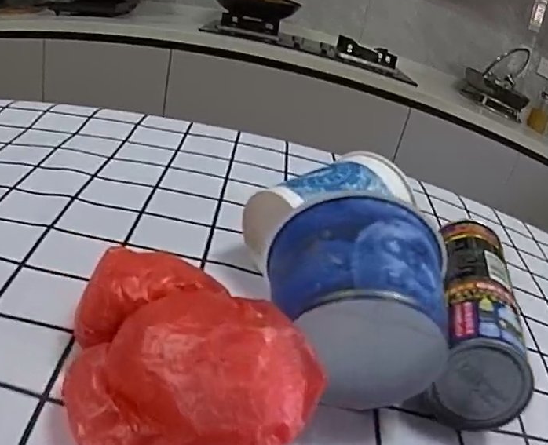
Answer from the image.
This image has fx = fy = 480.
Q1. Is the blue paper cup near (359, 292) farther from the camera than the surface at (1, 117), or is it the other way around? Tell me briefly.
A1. Probably the surface at (1, 117).

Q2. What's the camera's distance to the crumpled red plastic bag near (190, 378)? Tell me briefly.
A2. 0.130 metres, roughly.

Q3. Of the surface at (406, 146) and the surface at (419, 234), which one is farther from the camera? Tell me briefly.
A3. The more distant is the surface at (406, 146).

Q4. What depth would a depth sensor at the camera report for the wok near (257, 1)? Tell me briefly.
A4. Maybe 1.530 metres.

